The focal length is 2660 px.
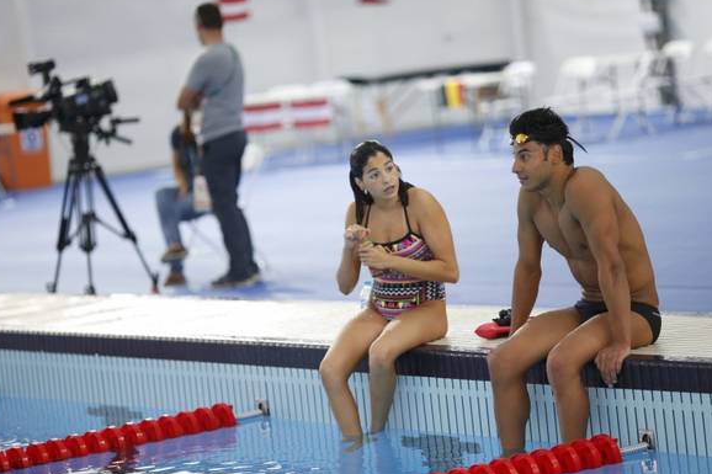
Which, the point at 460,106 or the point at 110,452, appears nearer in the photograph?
the point at 110,452

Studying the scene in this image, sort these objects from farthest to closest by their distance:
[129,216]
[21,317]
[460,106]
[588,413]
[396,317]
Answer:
[460,106] → [129,216] → [21,317] → [396,317] → [588,413]

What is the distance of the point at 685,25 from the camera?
41.0 metres

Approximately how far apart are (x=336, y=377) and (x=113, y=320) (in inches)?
156

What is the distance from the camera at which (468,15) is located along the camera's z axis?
169 feet

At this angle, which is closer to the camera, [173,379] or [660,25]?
[173,379]

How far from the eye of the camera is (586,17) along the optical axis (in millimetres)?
45824

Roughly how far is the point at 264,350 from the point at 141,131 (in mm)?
32032

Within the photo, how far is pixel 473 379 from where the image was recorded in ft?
33.0

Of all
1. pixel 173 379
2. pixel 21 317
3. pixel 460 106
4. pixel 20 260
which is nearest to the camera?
pixel 173 379

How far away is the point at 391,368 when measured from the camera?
10.2m

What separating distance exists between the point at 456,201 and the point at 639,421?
15290 millimetres

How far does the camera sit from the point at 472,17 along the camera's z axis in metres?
51.5

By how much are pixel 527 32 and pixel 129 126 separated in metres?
10.0

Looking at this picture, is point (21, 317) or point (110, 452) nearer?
point (110, 452)

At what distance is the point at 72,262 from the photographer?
22542 mm

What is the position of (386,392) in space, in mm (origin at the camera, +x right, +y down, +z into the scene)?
(117, 602, 10320)

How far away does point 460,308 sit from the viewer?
12.1 meters

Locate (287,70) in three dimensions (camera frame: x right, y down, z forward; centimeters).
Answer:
(-121, -295, 4716)

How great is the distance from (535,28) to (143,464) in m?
39.9

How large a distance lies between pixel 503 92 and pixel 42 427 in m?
26.3

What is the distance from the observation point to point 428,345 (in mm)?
10383

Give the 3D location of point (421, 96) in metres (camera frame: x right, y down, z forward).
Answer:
(1.25, -2.67, 50.60)
